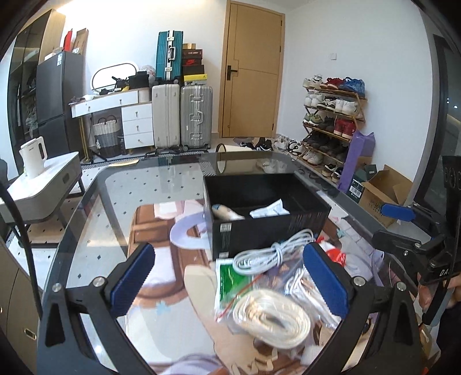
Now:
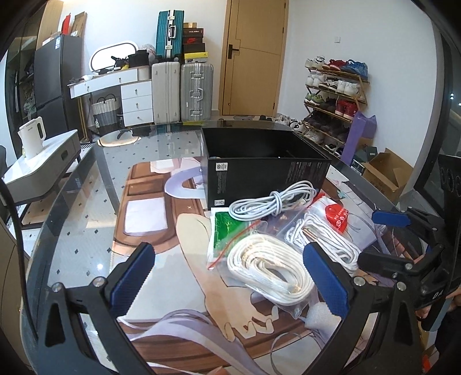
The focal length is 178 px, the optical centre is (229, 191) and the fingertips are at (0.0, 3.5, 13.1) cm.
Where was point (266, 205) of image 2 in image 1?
[268, 258]
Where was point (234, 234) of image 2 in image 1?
[238, 287]
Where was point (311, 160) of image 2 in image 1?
[312, 211]
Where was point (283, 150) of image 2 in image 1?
[285, 193]
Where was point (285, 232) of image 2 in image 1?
[285, 282]
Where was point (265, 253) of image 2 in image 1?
[266, 307]
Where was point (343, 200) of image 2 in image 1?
[342, 238]
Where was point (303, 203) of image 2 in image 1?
[302, 250]
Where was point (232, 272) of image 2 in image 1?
[237, 324]
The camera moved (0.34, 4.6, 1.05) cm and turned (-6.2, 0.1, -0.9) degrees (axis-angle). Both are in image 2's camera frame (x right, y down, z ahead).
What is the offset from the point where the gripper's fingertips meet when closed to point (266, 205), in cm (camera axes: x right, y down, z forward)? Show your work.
Same point in image 1: (268, 258)
Lens distortion: too large to triangulate
Depth ≈ 20.3 cm
Right of the camera = (x - centre x) * depth / focal length = (266 - 229) * 20.3 / 178 = 4.2 cm
Down from the camera = (y - centre y) * depth / focal length = (205 - 191) * 20.3 / 178 = 1.6 cm
From the fingertips = (right, down, depth) - fingertips = (4.2, 1.6, 20.3) - (0.0, 3.5, 13.1) = (4.2, -1.9, 7.2) cm
Between the fingers? no
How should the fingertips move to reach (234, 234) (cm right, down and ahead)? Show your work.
Same point in image 1: (238, 287)
Lens distortion: too large to triangulate
Depth ≈ 17.9 cm
Right of the camera = (x - centre x) * depth / focal length = (234 - 229) * 17.9 / 178 = 0.5 cm
Down from the camera = (y - centre y) * depth / focal length = (234 - 191) * 17.9 / 178 = 4.3 cm
From the fingertips = (right, down, depth) - fingertips = (0.5, 4.3, 17.9) - (0.0, 3.5, 13.1) = (0.5, 0.8, 4.8) cm
Between the fingers? no
